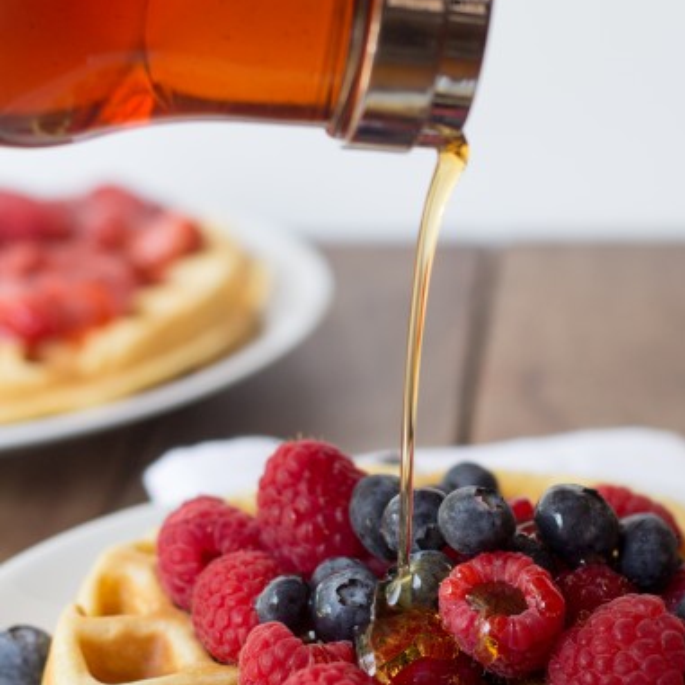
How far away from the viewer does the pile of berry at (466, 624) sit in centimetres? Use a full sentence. The distance between the lens and the pile of berry at (466, 624) is 50 cm.
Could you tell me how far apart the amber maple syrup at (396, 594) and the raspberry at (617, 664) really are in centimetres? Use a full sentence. The estimated distance from the raspberry at (617, 664) to the amber maple syrup at (396, 594) is 5 cm.
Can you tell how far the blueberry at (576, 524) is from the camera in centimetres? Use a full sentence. The range from the camera to the blueberry at (576, 524) is 53 cm.
